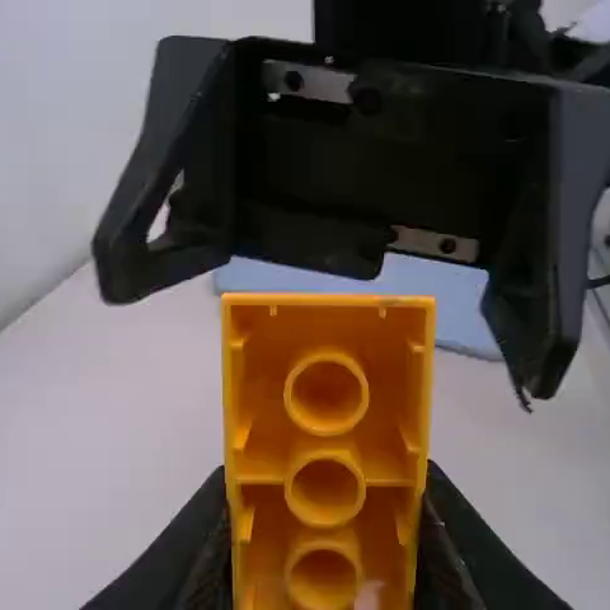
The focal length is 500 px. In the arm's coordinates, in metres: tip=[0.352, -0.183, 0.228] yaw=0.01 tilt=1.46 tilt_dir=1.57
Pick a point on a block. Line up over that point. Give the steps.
Block: pixel (328, 371)
Where the gripper would land: (326, 489)
Gap right in the image ≈ -0.002 m
Gap up in the image ≈ 0.003 m
Image right, in the arm's axes = (cos(yaw), sin(yaw)) = (cos(0.01), sin(0.01)) = (1.000, 0.010)
Image up, in the arm's axes = (-sin(yaw), cos(yaw)) = (-0.010, 1.000)
Move = gap right × image right + gap up × image up = -0.002 × (1.000, 0.010) + 0.003 × (-0.010, 1.000) = (-0.002, 0.003) m
Goal = tip + move = (0.352, -0.183) + (-0.002, 0.003) = (0.350, -0.180) m
Length of the move = √((-0.002)² + 0.003²) = 0.004 m
Lined up before the move (within 0.02 m)? 0.004 < 0.02, so yes
